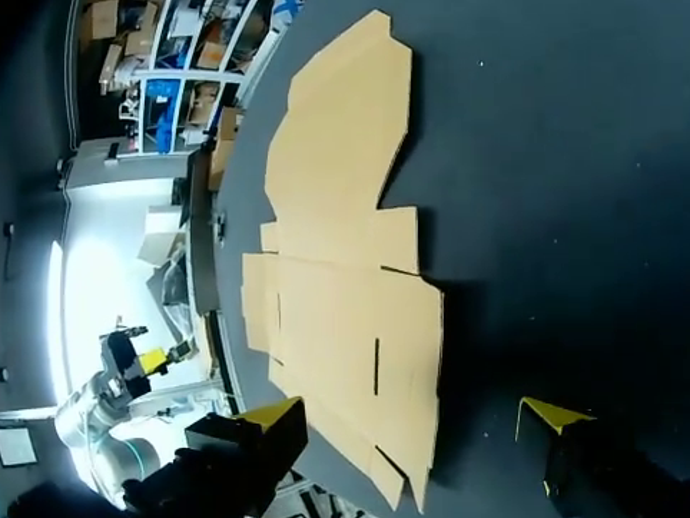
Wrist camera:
* **sensor-to-point at [501, 86] distance (mm):** 116
* **range to the point at [339, 508] (mm):** 2025
* **closer to camera (the point at [536, 308] vs the point at [305, 98]):** point at [536, 308]
* **straight-line distance the point at [305, 98] to the point at [501, 86] (mm):** 241
* **the point at [339, 508] to the point at [536, 341] straight line (mm):** 2903
* **the point at [543, 338] depth value (mm):** 103
* **depth of the point at [536, 341] (mm):** 105
